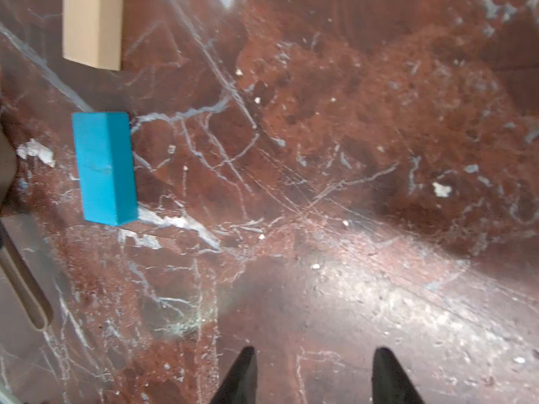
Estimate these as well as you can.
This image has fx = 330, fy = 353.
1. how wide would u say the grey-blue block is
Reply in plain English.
Around 0.032 m across.
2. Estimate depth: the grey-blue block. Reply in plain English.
Somewhere near 0.180 m.
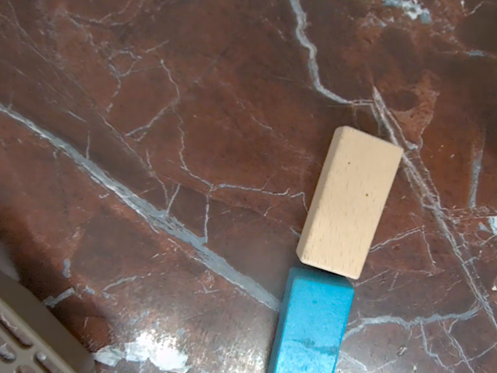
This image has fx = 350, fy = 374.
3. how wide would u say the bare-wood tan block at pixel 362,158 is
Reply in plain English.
Around 0.031 m across.
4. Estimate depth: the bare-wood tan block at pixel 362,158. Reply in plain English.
Somewhere near 0.152 m.
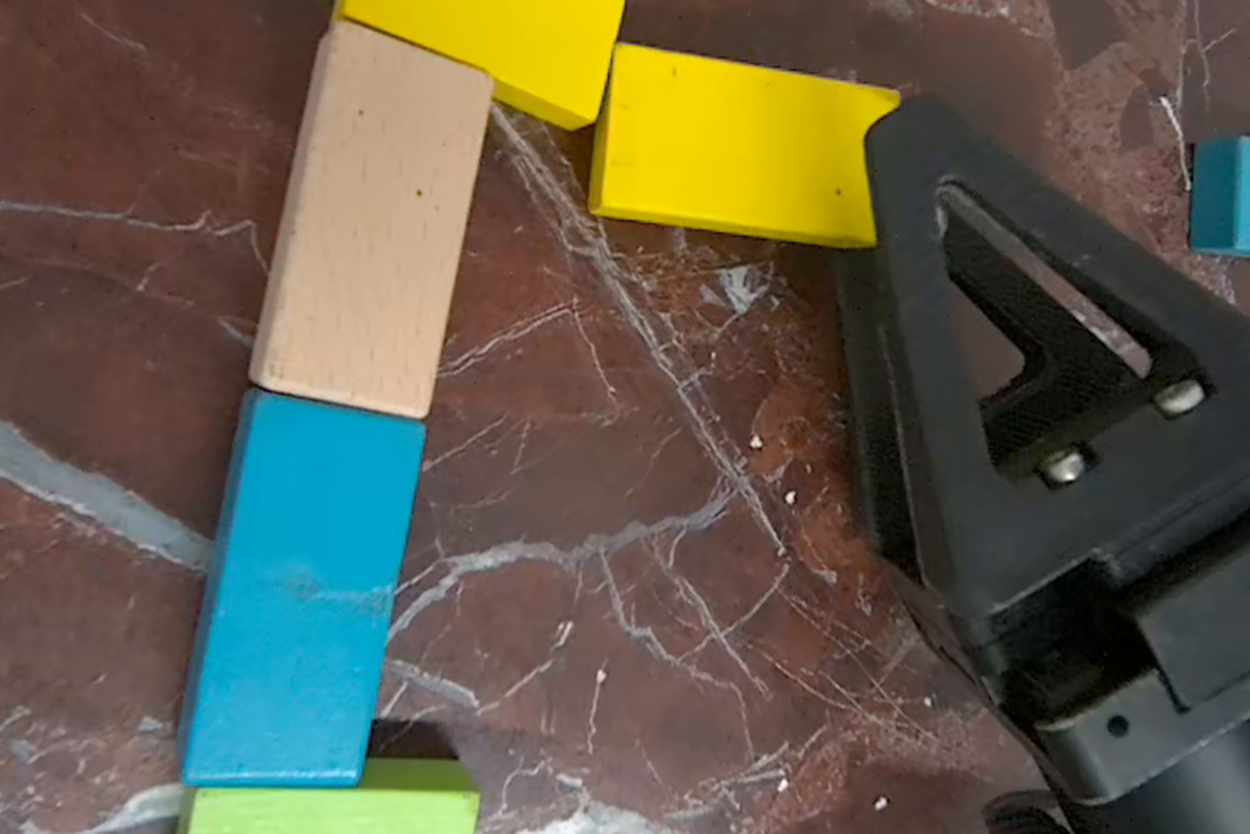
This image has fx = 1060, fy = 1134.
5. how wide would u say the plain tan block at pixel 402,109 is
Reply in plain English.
Around 0.030 m across.
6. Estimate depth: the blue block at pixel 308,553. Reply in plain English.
Somewhere near 0.178 m.
